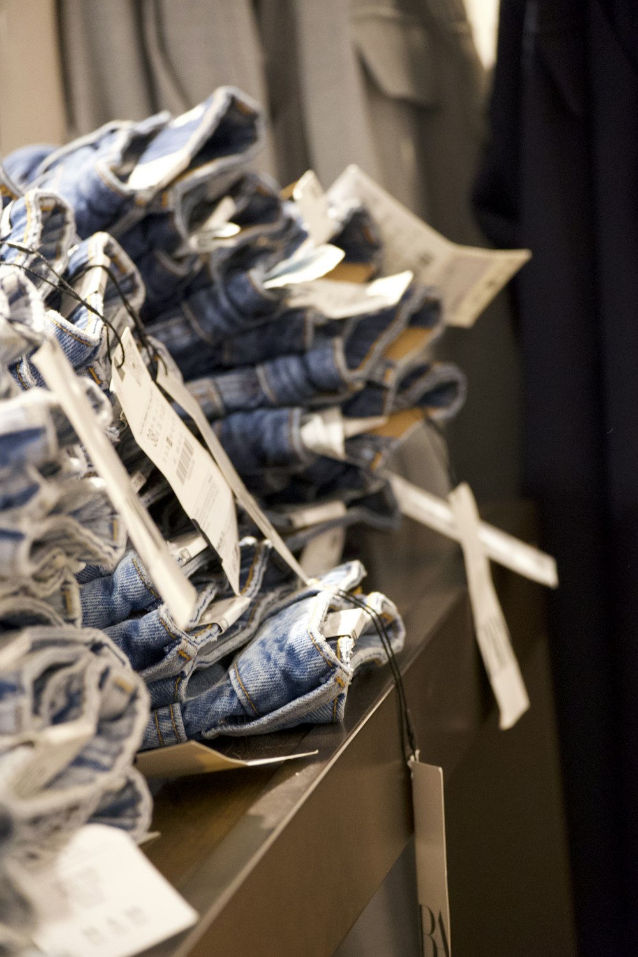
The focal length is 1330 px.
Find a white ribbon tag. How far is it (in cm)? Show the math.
Location: (178, 457)
Edge pixels: (122, 333), (237, 591)
Apparent span = √((237 − 122)² + (591 − 333)²) = 282 px
Physical span ≈ 11.4 cm
Depth = focal length × physical span / apparent span = 1330 × 11.4 / 282 = 53.8 cm
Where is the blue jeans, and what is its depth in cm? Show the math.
Location: (282, 669)
Edge pixels: (143, 746), (389, 602)
Apparent span = √((389 − 143)² + (746 − 602)²) = 285 px
Physical span ≈ 11.6 cm
Depth = focal length × physical span / apparent span = 1330 × 11.6 / 285 = 54.1 cm
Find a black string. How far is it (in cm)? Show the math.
Location: (397, 677)
Edge pixels: (339, 589), (416, 755)
Apparent span = √((416 − 339)² + (755 − 589)²) = 183 px
Physical span ≈ 8.0 cm
Depth = focal length × physical span / apparent span = 1330 × 8.0 / 183 = 58.1 cm
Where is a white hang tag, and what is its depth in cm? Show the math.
Location: (118, 482)
Edge pixels: (43, 344), (187, 623)
Apparent span = √((187 − 43)² + (623 − 344)²) = 314 px
Physical span ≈ 10.3 cm
Depth = focal length × physical span / apparent span = 1330 × 10.3 / 314 = 43.6 cm
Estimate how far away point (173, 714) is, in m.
0.540
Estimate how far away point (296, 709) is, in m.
0.530
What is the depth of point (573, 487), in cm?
85.4
